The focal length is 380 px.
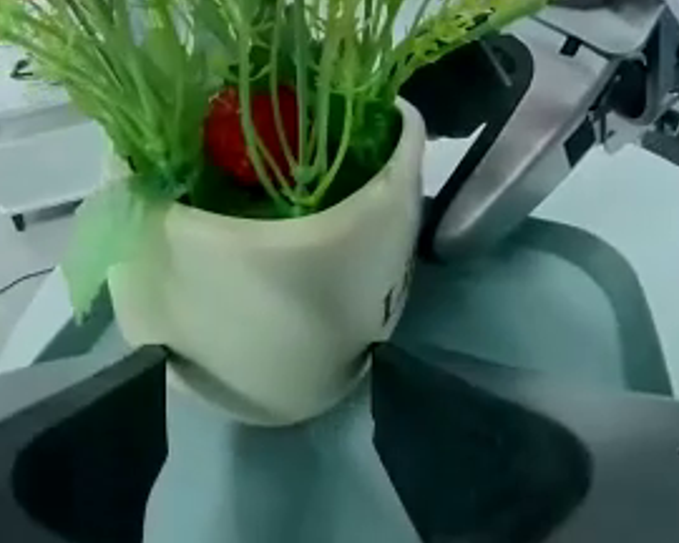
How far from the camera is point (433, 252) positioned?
13.4 cm

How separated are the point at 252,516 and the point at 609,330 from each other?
170 millimetres

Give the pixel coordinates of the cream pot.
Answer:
(270, 280)

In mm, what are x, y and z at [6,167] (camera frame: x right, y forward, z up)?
(-983, 839, 254)

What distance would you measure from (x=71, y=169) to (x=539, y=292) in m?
1.22

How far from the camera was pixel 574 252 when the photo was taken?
0.20 meters

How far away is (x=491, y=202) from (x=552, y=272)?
0.316 ft

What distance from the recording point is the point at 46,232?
1.03 metres

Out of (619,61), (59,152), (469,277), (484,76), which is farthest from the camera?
(59,152)

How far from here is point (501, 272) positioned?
0.19 meters

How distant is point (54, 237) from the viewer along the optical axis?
1.02 meters

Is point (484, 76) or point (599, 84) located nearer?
point (599, 84)

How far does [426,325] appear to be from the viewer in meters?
0.17

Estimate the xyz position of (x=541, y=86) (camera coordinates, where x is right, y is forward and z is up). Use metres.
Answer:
(0.071, 0.113, 0.058)

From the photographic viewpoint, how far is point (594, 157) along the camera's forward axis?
0.906 feet

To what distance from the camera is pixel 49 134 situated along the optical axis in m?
0.85

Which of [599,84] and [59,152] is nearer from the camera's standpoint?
[599,84]

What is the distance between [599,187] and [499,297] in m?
0.15
